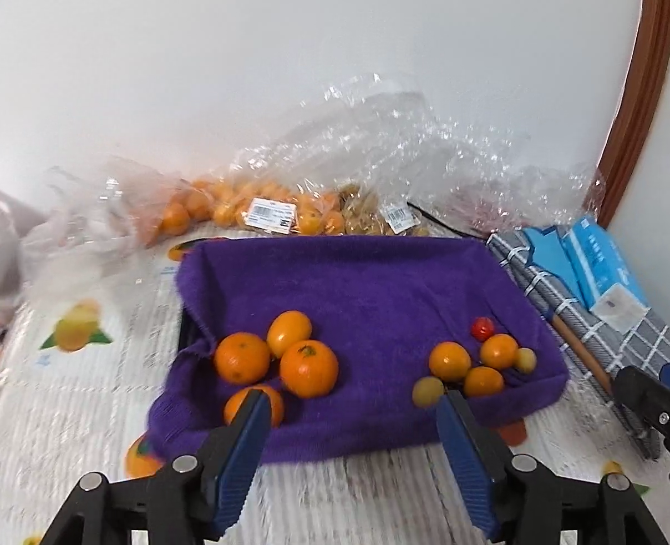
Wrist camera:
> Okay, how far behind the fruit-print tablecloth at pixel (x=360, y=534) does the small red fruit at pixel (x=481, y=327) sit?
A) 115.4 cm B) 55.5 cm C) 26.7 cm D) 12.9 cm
D)
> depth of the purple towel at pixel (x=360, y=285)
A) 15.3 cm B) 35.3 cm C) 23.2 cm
B)
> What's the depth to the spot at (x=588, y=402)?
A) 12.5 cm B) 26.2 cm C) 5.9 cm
B)
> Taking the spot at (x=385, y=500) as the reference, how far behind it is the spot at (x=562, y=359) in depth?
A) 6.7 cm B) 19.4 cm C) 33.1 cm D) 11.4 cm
A)
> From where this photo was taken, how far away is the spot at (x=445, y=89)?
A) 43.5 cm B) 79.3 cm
A)
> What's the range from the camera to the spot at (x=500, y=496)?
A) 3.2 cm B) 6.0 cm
B)
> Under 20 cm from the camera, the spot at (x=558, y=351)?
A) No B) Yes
A)
